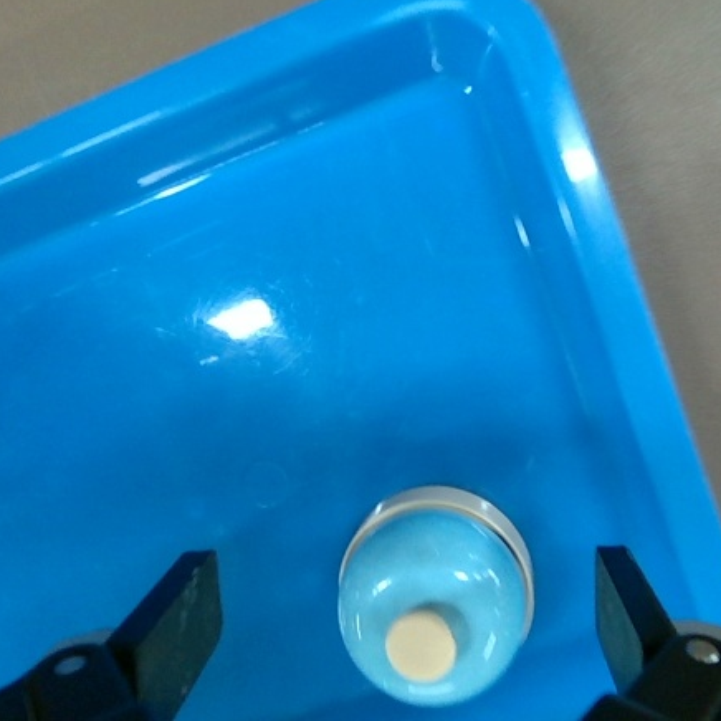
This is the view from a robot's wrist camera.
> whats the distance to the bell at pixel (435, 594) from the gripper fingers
2 cm
